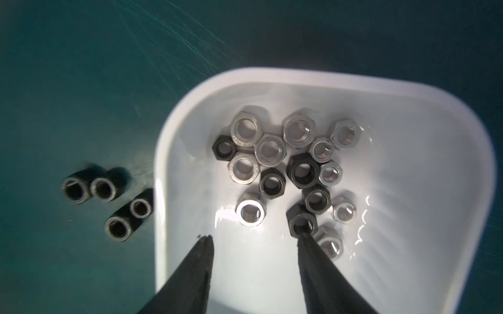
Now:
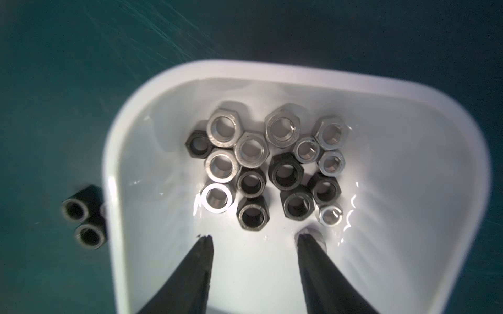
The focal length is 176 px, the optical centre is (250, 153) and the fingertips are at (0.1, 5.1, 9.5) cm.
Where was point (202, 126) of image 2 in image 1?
[226, 130]
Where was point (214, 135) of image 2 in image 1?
[237, 136]
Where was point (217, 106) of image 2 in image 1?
[240, 110]
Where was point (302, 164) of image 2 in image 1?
[318, 163]
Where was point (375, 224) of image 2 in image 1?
[390, 221]
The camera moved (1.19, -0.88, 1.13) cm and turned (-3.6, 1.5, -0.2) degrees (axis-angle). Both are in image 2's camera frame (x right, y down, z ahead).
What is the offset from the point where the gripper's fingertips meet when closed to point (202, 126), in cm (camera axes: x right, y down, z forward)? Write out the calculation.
Same point in image 1: (226, 130)
Lens distortion: small
With the camera's turn undone = (226, 130) rotated by (3.6, -1.5, 0.2) degrees = (221, 118)
Shift in x = 221 − 202 = 19 px
Pixels from centre = 221 − 250 = -29 px
Depth = (focal length × move right − pixels from centre × move ahead) ÷ shift = (176 × 1.19 − (-29) × 1.13) ÷ 19 = (209.44 − (-32.77)) ÷ 19 = 242.21 ÷ 19 = 12.7 cm
Right of the camera ≈ -3.5 cm
Down from the camera ≈ -1.8 cm
From the fingertips = (right, down, depth) − fingertips = (-3.5, -1.8, 12.7) − (0.1, 5.1, 9.5) = (-3.6, -6.9, 3.2) cm
Would closing now pinch that exact spot? no
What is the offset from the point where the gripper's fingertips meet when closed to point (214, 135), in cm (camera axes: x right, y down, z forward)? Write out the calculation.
Same point in image 1: (237, 136)
Lens distortion: small
With the camera's turn undone = (237, 136) rotated by (3.6, -1.5, 0.2) degrees = (232, 125)
Shift in x = 232 − 214 = 18 px
Pixels from centre = 232 − 250 = -18 px
Depth = (focal length × move right − pixels from centre × move ahead) ÷ shift = (176 × 1.19 − (-18) × 1.13) ÷ 18 = (209.44 − (-20.34)) ÷ 18 = 229.78 ÷ 18 = 12.8 cm
Right of the camera = (x − centre x) × depth ÷ focal length = (214 − 250) × 12.8 ÷ 176 = -2.6 cm
Down from the camera = (y − centre y) × depth ÷ focal length = (135 − 153) × 12.8 ÷ 176 = -1.3 cm
From the fingertips = (right, down, depth) − fingertips = (-2.6, -1.3, 12.8) − (0.1, 5.1, 9.5) = (-2.7, -6.4, 3.3) cm
Would closing now pinch that exact spot? no
